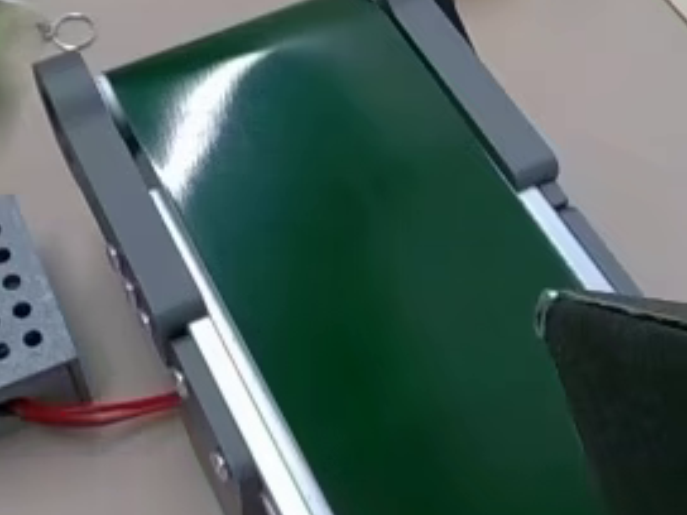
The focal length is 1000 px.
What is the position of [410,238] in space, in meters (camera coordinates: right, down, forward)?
(0.016, -0.005, 0.255)

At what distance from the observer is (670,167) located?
0.360 metres

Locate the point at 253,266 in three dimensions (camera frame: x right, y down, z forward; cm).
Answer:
(-2.2, 0.2, 24.7)

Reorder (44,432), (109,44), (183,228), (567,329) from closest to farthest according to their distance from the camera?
(567,329) < (183,228) < (44,432) < (109,44)

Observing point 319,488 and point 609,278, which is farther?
point 609,278

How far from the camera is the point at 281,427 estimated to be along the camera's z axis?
0.228m

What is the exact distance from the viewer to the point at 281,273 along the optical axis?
0.246 metres

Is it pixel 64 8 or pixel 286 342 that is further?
pixel 64 8

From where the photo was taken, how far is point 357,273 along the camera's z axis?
248 millimetres

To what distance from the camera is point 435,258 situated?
25.3 centimetres

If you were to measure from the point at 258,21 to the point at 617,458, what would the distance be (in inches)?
8.56

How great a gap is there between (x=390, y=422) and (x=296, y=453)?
2.2cm

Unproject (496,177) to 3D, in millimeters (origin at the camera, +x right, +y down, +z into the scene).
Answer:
(38, -20, 266)

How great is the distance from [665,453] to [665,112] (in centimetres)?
30.3

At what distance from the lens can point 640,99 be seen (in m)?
0.373

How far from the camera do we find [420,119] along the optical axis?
0.896 feet

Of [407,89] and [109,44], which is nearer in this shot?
[407,89]

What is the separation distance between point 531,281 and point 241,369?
74 mm

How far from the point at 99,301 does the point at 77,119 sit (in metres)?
0.070

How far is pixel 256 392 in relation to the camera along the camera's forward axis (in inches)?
9.08

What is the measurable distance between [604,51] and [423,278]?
0.172 meters

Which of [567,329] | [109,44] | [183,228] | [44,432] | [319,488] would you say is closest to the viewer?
[567,329]

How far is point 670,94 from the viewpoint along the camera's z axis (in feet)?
1.232
